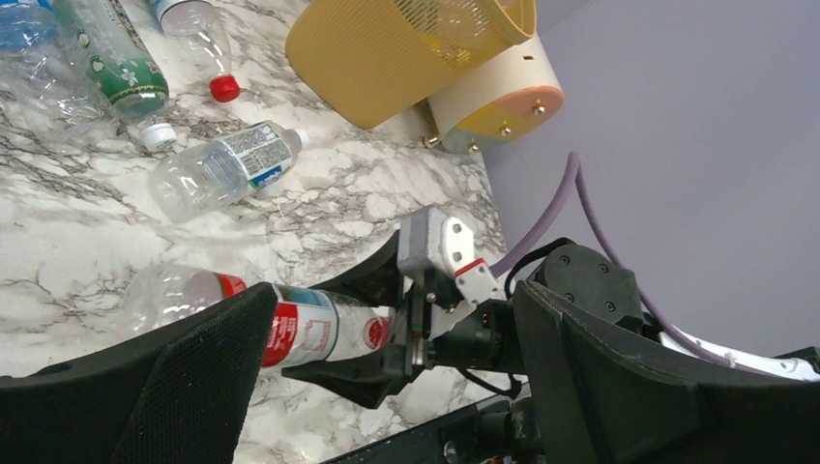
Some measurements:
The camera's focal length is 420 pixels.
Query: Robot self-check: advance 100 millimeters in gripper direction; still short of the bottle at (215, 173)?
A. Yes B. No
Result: A
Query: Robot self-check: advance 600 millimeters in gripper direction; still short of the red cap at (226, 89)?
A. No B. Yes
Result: A
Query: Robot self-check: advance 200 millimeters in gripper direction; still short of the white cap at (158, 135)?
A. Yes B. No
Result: A
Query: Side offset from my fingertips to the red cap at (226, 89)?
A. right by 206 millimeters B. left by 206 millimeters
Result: B
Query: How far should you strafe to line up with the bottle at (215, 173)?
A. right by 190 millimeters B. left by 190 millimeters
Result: B
